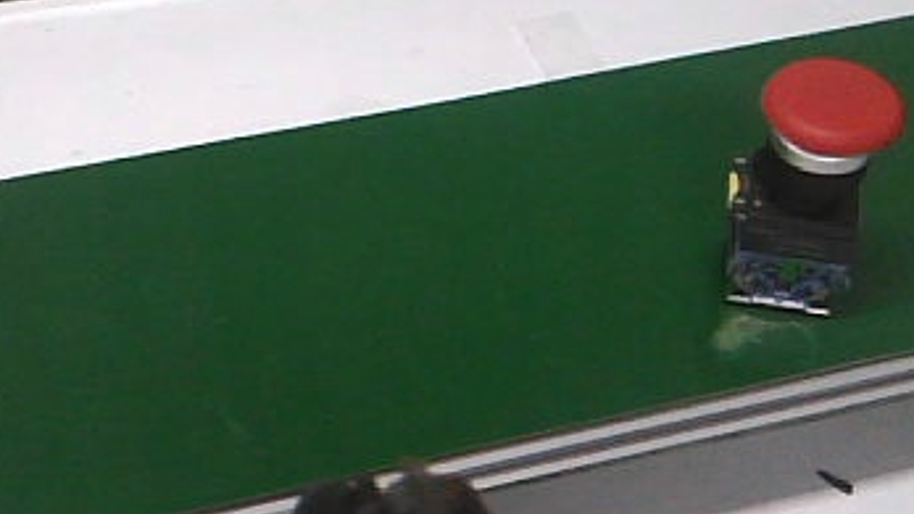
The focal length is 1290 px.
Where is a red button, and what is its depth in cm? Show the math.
Position in the image: (823, 104)
Edge pixels: (765, 108), (904, 108)
Size in pixels = 904 − 765 = 139 px
True size ≈ 3.8 cm
Distance = focal length × true size / size in pixels = 1290 × 3.8 / 139 = 35.3 cm
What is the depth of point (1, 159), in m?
0.55
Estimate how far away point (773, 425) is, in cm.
39.9
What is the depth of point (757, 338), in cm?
39.4
